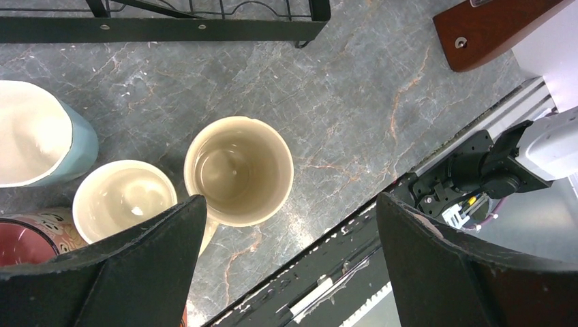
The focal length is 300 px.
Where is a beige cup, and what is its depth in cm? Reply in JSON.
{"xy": [237, 161], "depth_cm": 37.8}
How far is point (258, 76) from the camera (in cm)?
40.1
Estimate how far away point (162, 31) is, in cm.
31.9
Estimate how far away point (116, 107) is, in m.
0.343
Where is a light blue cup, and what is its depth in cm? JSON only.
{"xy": [49, 141], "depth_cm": 31.1}
